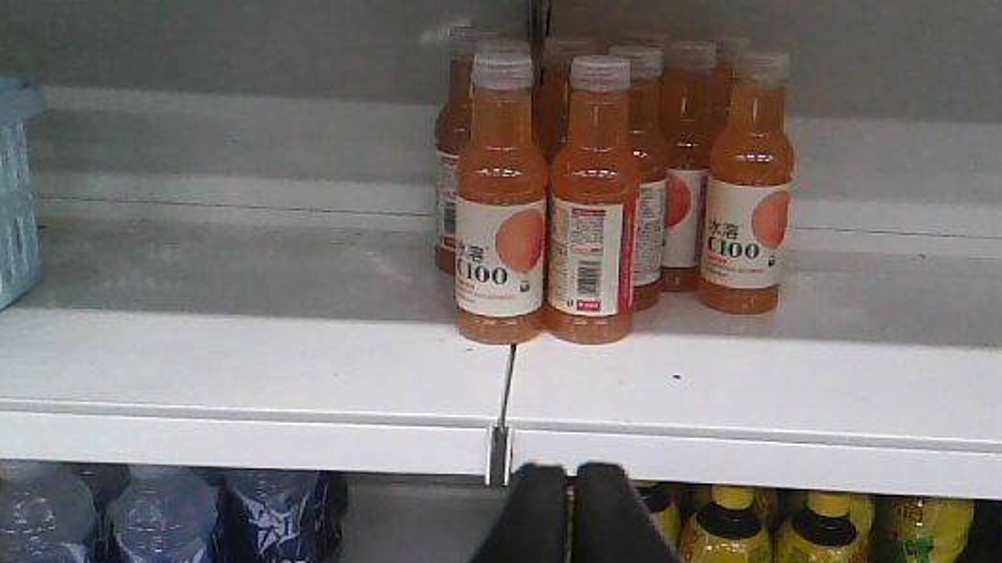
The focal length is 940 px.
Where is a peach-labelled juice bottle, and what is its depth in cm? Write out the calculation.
Position in the image: (596, 171)
Edge pixels: (585, 342), (604, 57)
Apparent size = sqrt((604 - 585)^2 + (342 - 57)^2) = 286 px
Physical size ≈ 19.7 cm
Depth = focal length * physical size / apparent size = 940 * 19.7 / 286 = 64.7 cm
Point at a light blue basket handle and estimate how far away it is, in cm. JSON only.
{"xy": [0, 101], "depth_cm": 62.9}
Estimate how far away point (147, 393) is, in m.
0.584
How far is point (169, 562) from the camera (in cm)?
68.8
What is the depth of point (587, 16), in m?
0.817
